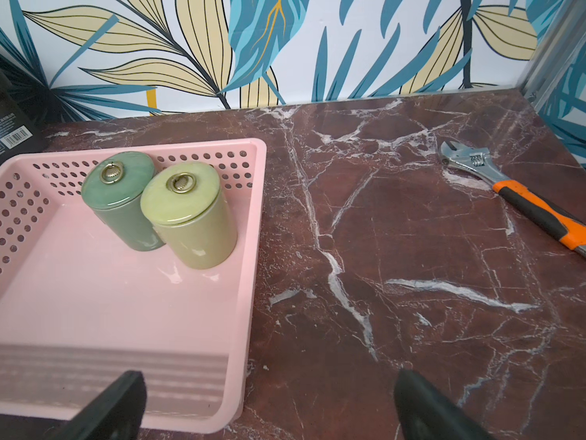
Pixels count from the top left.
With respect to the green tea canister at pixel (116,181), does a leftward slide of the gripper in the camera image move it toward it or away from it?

toward it

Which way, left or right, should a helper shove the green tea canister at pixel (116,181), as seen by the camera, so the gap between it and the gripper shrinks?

right

